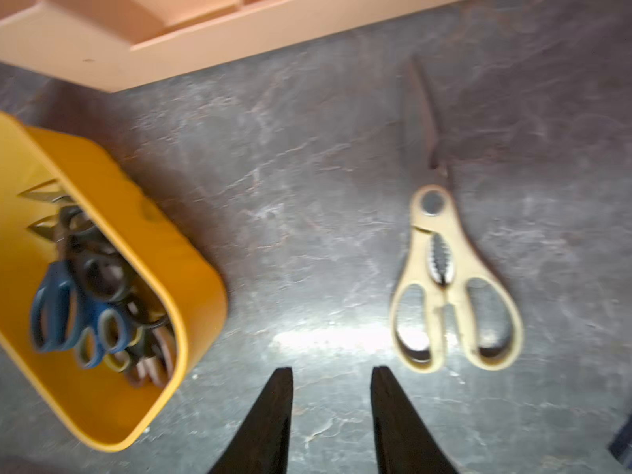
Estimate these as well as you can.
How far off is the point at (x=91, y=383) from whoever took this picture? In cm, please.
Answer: About 25.3 centimeters.
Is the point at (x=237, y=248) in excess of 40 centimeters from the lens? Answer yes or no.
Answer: No.
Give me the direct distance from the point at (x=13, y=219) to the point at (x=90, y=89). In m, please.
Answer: About 0.139 meters.
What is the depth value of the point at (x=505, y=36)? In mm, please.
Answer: About 152 millimeters.
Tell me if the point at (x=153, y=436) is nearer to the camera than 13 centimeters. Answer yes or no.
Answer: No.
